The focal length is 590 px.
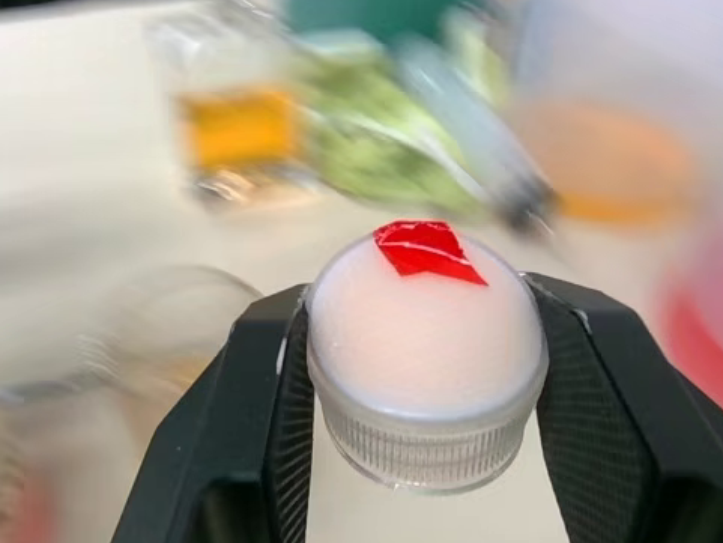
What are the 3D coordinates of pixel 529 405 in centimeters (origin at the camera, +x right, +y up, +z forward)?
(2.2, -1.7, 7.7)

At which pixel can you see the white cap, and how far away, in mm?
[427, 357], 76 mm

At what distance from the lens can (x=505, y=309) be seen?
0.270 ft

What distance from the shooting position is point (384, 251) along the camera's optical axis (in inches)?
3.53

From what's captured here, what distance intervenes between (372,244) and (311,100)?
0.396m

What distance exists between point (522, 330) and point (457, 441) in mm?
18

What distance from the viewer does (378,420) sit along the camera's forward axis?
73mm

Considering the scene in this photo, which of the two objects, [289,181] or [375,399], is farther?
[289,181]

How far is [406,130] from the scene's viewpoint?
42.7cm

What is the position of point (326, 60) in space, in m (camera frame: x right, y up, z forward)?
(-0.028, 0.169, 0.470)

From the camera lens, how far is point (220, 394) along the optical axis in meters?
0.066

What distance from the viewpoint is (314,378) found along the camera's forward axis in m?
0.081

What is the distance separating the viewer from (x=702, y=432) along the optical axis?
0.060 metres

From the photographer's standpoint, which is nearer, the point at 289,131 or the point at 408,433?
the point at 408,433

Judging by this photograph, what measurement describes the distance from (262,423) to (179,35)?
0.362m

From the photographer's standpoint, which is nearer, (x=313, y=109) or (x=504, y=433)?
(x=504, y=433)

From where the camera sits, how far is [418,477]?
7.8cm
